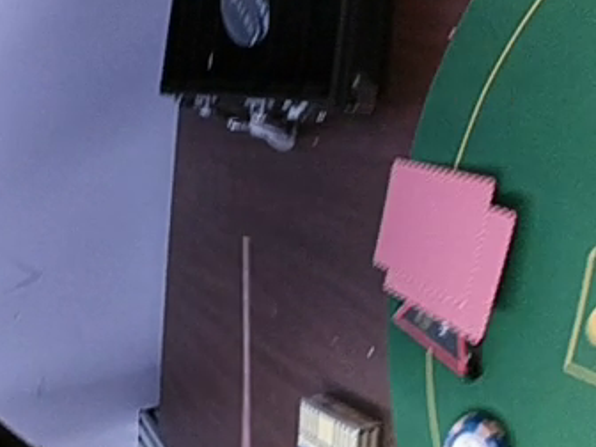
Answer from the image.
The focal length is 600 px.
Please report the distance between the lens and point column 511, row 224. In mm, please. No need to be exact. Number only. 269
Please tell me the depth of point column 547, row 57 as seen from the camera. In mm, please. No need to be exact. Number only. 260
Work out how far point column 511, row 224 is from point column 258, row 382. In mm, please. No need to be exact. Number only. 306
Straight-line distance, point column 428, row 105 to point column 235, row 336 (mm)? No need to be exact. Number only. 302
